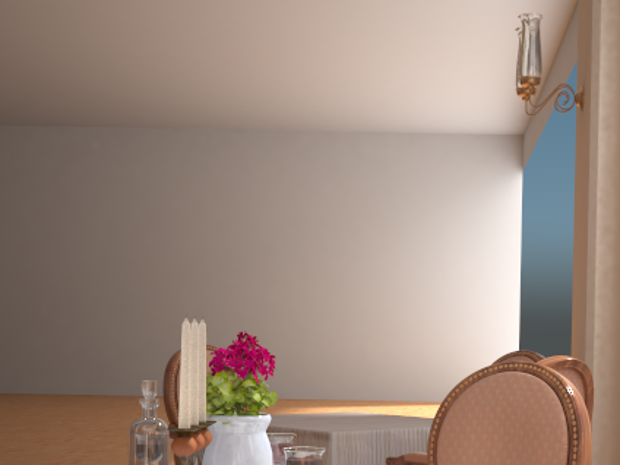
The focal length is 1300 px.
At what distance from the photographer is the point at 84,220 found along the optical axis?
65.2 feet

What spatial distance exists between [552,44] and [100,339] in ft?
30.1

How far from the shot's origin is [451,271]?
1925 cm

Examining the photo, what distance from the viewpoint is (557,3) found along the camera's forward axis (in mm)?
11769

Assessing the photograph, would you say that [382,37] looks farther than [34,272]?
No

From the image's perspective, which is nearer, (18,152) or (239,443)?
(239,443)

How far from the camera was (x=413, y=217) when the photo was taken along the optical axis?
19375 mm

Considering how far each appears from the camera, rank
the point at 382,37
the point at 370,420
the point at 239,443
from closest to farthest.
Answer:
the point at 239,443, the point at 370,420, the point at 382,37

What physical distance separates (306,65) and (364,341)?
5692mm

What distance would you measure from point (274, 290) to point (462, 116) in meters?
3.95

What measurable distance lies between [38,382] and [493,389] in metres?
17.7

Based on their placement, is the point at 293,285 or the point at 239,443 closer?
the point at 239,443

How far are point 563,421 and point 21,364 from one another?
704 inches

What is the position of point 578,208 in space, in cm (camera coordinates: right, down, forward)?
(110, -10, 527)

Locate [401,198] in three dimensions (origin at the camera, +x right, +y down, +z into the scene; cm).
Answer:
(137, -51, 1941)

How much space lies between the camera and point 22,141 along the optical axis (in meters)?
20.1

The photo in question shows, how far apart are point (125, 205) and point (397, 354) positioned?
463 cm

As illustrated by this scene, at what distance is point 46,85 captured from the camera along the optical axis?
54.8ft

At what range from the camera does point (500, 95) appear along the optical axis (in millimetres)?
16268

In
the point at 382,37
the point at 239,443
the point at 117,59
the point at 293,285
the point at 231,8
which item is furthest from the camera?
the point at 293,285

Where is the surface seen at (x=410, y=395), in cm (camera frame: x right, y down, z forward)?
(149, 243, 1916)

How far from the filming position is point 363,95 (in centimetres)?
1662

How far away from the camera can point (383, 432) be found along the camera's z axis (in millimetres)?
4116
